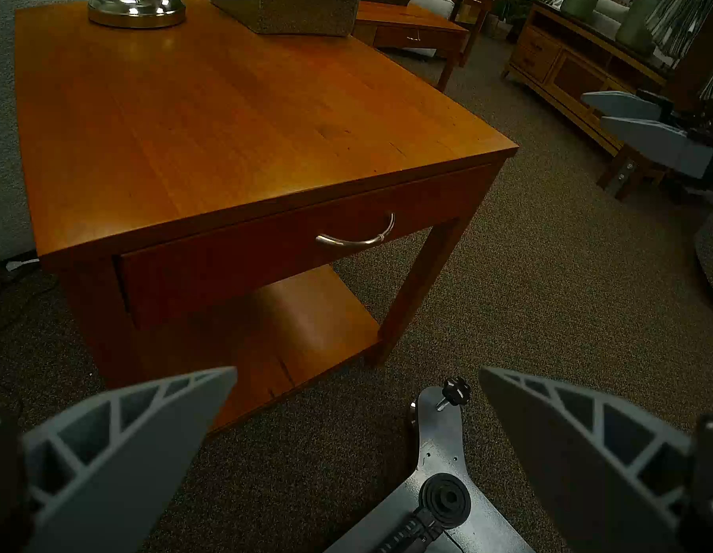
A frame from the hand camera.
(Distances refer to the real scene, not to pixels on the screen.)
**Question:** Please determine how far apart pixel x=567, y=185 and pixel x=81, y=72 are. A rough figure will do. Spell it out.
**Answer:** two hundred fifty centimetres

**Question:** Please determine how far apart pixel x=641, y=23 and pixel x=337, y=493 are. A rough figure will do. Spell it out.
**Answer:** three hundred fifty-one centimetres

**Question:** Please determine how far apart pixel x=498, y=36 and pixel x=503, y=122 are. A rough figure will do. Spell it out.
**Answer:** two hundred fifty-one centimetres

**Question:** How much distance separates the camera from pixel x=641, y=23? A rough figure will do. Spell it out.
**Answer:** two hundred thirty-four centimetres

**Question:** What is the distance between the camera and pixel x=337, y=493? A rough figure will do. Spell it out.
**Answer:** seventy-five centimetres

